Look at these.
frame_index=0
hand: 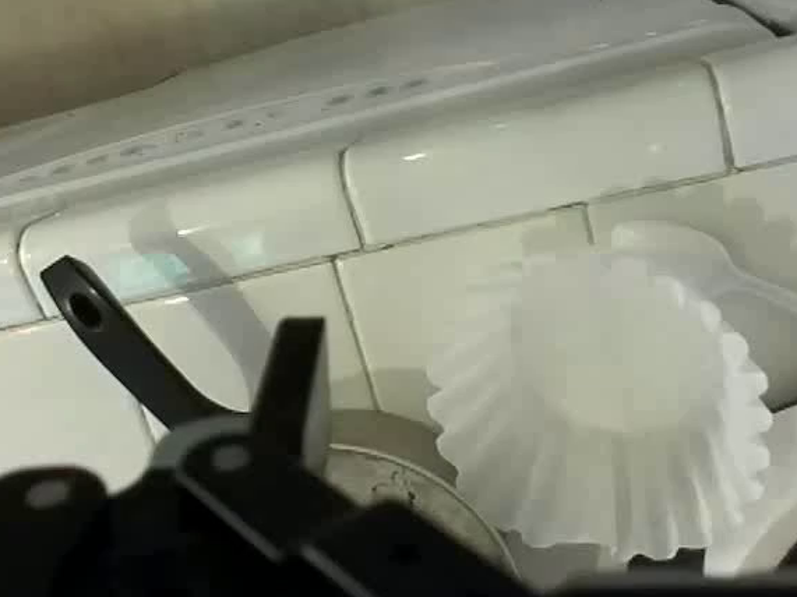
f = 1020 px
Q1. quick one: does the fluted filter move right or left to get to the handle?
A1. left

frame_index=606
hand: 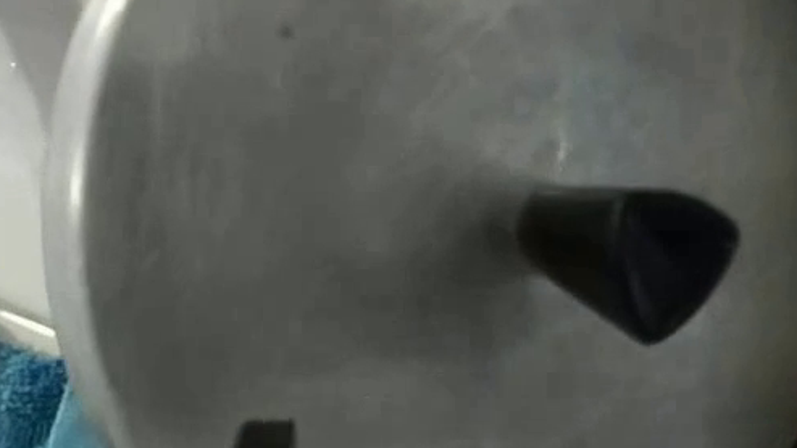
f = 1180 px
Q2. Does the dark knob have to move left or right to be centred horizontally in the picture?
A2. left

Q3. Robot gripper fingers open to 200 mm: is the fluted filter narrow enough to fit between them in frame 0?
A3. yes

